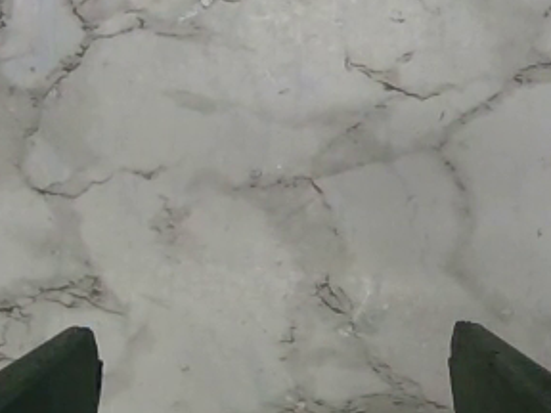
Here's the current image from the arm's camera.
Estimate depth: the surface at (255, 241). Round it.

10in

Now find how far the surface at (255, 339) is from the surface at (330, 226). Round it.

2in

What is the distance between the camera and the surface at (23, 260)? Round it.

11in

